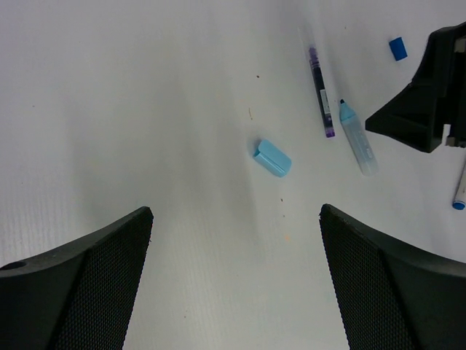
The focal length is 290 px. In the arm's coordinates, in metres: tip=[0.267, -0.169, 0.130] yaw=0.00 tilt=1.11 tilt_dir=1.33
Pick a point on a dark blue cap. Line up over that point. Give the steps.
Dark blue cap: pixel (397, 45)
Where the gripper would land: (175, 218)
Gap right in the picture ~ 0.318 m
Gap up in the picture ~ 0.258 m
Picture right, in the arm's axes = (cos(yaw), sin(yaw)) = (cos(0.00), sin(0.00)) = (1.000, 0.000)
Picture up, in the arm's axes = (-sin(yaw), cos(yaw)) = (0.000, 1.000)
Move = gap right * picture right + gap up * picture up = 0.318 * (1.000, 0.000) + 0.258 * (0.000, 1.000) = (0.318, 0.258) m
Target = tip + move = (0.267, -0.169) + (0.318, 0.258) = (0.585, 0.089) m
Length of the move = sqrt(0.318**2 + 0.258**2) = 0.409 m
Already lined up (within 0.02 m)? 0.409 >= 0.02, so no
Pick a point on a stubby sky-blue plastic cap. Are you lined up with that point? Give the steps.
Stubby sky-blue plastic cap: pixel (267, 154)
Where the gripper would land: (175, 218)
Gap right in the picture ~ 0.086 m
Gap up in the picture ~ 0.064 m
Picture right, in the arm's axes = (cos(yaw), sin(yaw)) = (cos(0.00), sin(0.00)) = (1.000, 0.000)
Picture up, in the arm's axes = (-sin(yaw), cos(yaw)) = (0.000, 1.000)
Move = gap right * picture right + gap up * picture up = 0.086 * (1.000, 0.000) + 0.064 * (0.000, 1.000) = (0.086, 0.064) m
Target = tip + move = (0.267, -0.169) + (0.086, 0.064) = (0.353, -0.105) m
Length of the move = sqrt(0.086**2 + 0.064**2) = 0.107 m
Lined up (within 0.02 m)? 0.107 >= 0.02, so no
